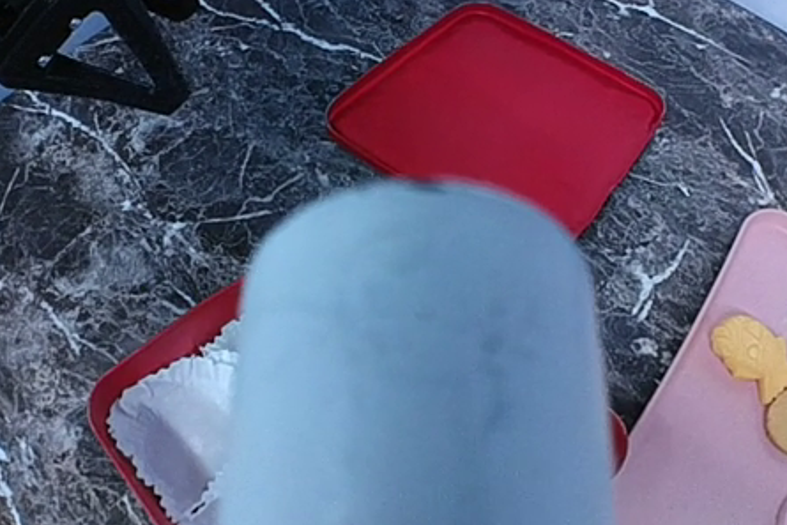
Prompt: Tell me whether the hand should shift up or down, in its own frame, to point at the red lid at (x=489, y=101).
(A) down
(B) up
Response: (A)

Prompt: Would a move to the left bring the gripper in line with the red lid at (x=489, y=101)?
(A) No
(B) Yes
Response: (A)

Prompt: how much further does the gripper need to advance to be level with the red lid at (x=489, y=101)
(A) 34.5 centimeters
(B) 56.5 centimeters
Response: (A)

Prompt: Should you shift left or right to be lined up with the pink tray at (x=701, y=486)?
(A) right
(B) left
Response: (A)

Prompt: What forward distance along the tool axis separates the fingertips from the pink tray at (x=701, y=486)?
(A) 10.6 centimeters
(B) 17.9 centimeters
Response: (A)

